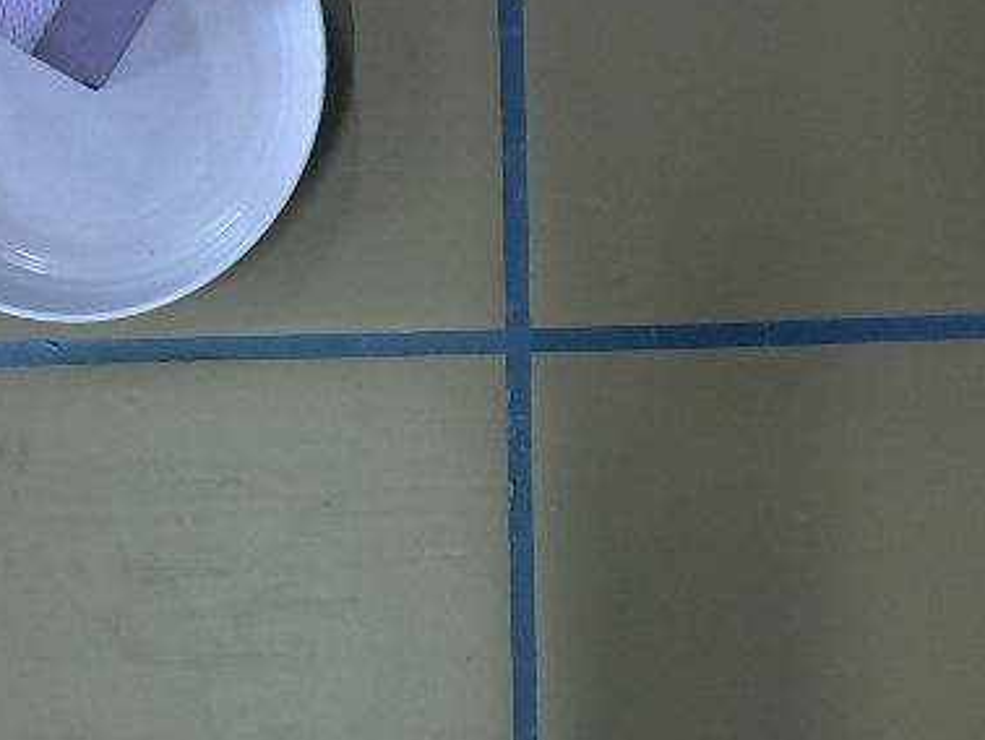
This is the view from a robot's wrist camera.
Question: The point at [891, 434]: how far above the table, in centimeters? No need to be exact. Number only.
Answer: 0

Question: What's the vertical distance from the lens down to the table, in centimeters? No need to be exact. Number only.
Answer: 48

